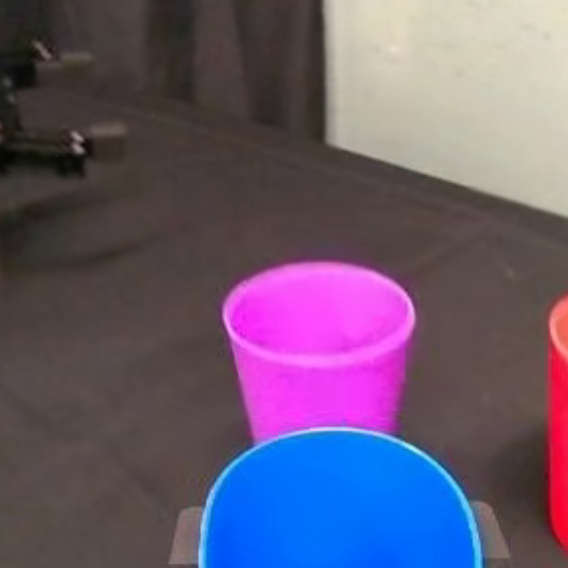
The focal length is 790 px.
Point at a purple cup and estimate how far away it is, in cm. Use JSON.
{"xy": [320, 332], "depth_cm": 30.0}
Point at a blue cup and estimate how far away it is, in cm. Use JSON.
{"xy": [338, 547], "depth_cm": 18.7}
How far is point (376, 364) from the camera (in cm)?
24.3
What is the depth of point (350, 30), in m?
0.97
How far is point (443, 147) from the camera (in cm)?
93.0
